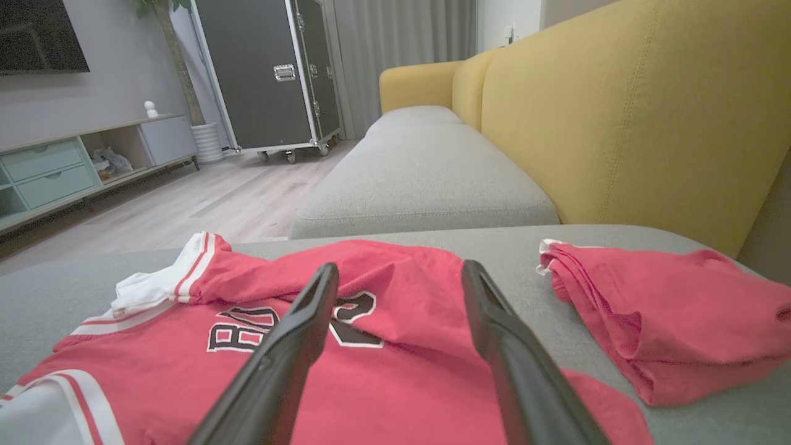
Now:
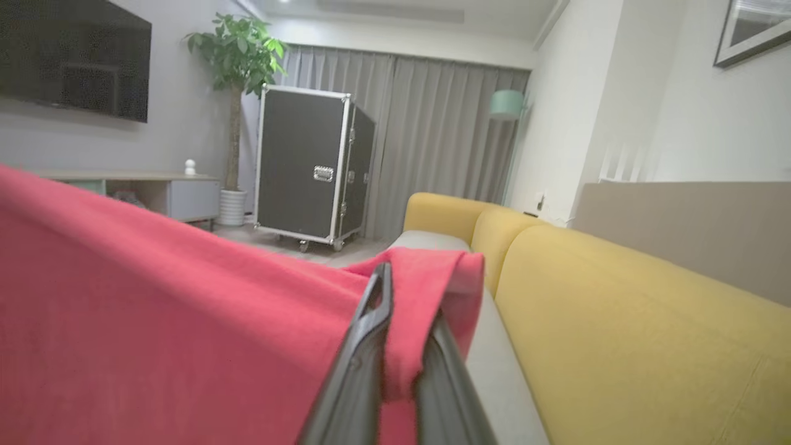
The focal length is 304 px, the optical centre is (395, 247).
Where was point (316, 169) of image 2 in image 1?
[276, 70]
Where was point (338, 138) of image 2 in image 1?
[287, 27]
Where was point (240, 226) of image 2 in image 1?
[223, 159]
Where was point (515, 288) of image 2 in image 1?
[494, 107]
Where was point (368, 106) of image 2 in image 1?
out of view
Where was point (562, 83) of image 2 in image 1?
out of view
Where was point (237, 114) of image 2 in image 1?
[173, 38]
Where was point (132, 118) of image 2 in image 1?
[71, 69]
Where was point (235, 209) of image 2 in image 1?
[211, 144]
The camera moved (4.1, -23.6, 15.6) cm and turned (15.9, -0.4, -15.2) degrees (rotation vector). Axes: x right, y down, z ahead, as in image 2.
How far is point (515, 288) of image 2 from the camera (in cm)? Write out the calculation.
Match in image 1: (494, 107)
Lens distortion: small
Corrected for the turn = (494, 107) rotated by (-15.9, 0.4, 15.2) degrees = (510, 227)
Disparity in y = 227 - 288 = -61 px
Pixels from centre = 227 - 247 = -20 px
Depth = (focal length × move down - pixels from centre × move ahead) / disparity = (304 × (-23.6) - (-20) × 15.6) / (-61) = (-7174.4 - (-312)) / (-61) = -6862.4 / (-61) = 112.5 cm
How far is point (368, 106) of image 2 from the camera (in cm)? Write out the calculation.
Match in image 1: out of view, so can't triangulate
Depth ≈ 339.5 cm
